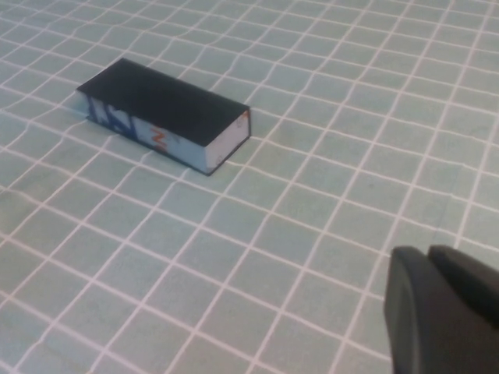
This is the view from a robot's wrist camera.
estimated depth of the whole case at (165, 113) = 47.1 centimeters
the whole case at (165, 113) width across = 8.2 centimeters
